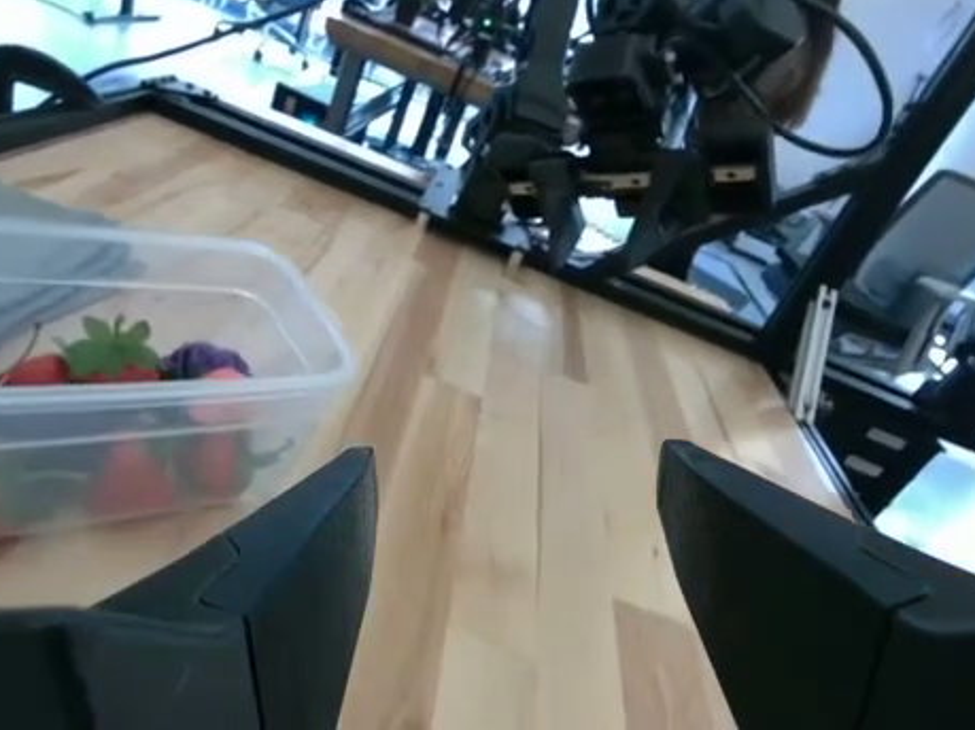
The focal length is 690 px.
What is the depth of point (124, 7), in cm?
428.0
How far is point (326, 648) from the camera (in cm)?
7.9
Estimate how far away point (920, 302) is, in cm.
244.0
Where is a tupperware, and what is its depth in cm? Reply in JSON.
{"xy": [11, 455], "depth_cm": 22.7}
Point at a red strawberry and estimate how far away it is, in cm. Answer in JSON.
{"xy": [134, 484], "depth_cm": 26.8}
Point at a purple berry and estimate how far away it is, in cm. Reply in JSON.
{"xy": [196, 359], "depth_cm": 31.8}
